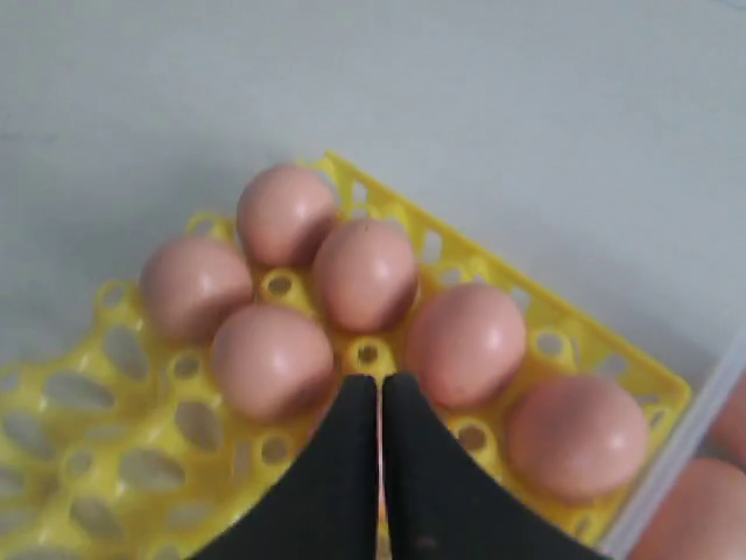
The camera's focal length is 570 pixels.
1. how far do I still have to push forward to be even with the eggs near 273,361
0.060m.
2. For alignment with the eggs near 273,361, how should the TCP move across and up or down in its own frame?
Left by 0.032m / down by 0.021m.
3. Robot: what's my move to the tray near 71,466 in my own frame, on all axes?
Left by 0.102m / down by 0.061m / forward by 0.060m.
